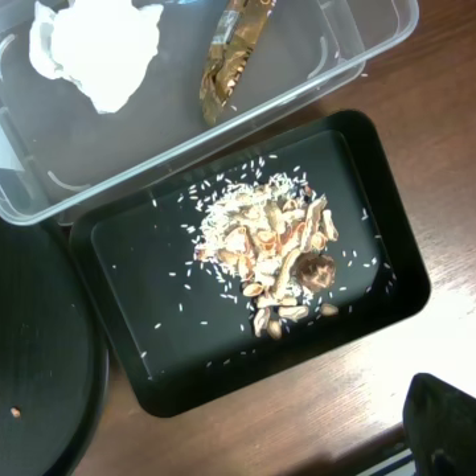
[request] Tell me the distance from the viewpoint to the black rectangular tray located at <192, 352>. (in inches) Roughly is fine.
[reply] Approx. 16 in
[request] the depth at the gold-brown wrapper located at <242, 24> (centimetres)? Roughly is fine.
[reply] Approx. 35 cm
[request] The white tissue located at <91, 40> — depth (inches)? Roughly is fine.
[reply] Approx. 12 in
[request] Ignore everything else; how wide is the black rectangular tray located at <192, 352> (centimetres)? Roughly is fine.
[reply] Approx. 19 cm
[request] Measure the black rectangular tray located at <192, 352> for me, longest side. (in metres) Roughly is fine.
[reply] Approx. 0.28 m
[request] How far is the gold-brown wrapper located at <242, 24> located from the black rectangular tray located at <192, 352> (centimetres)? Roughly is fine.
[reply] Approx. 29 cm
